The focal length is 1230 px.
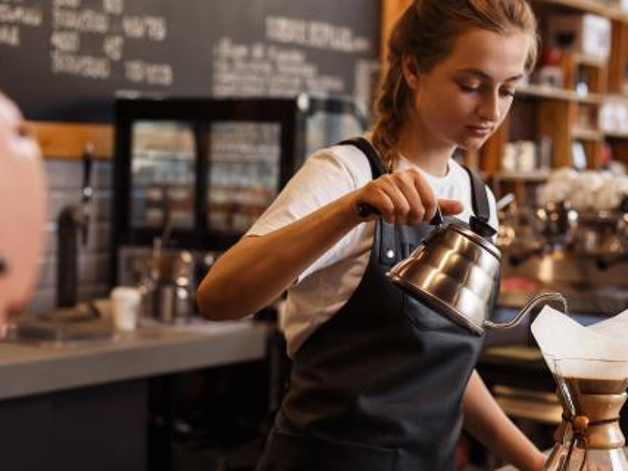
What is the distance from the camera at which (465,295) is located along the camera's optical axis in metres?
1.53

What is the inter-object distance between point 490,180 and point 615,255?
2.44m

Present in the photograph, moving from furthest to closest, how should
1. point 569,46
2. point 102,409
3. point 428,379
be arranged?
1. point 569,46
2. point 102,409
3. point 428,379

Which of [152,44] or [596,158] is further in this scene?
[596,158]

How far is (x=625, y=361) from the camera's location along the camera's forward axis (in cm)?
151

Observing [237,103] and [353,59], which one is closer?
[237,103]

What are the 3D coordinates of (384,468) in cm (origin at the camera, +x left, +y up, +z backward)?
(-11, -36, -189)

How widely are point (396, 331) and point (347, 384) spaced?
4.4 inches

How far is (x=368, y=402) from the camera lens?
6.19 ft

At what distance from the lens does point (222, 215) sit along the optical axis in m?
3.90

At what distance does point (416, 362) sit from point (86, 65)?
2.46 metres

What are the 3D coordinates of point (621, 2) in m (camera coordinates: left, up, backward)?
(-1.94, 1.48, -7.73)

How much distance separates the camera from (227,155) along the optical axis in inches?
153

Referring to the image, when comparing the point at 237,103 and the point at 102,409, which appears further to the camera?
the point at 237,103

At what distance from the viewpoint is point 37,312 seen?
3.87m

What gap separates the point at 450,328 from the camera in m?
1.95

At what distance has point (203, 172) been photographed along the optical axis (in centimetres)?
393

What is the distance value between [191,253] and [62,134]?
1.81ft

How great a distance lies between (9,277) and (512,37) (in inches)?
54.9

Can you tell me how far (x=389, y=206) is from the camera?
1.50 m

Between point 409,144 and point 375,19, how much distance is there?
353 centimetres

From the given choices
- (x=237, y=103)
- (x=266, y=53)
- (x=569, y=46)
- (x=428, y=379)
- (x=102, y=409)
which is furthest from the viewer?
(x=569, y=46)

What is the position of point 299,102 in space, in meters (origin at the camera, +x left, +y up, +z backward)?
(0.04, 0.40, -3.70)
